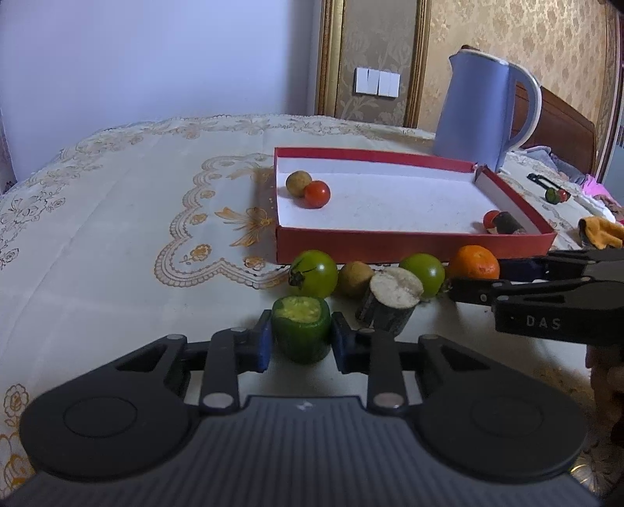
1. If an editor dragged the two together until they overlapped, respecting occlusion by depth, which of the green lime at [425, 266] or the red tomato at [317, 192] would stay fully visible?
the green lime
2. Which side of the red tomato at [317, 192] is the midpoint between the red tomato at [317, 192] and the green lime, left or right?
right
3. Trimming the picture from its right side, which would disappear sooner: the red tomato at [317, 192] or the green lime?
the green lime
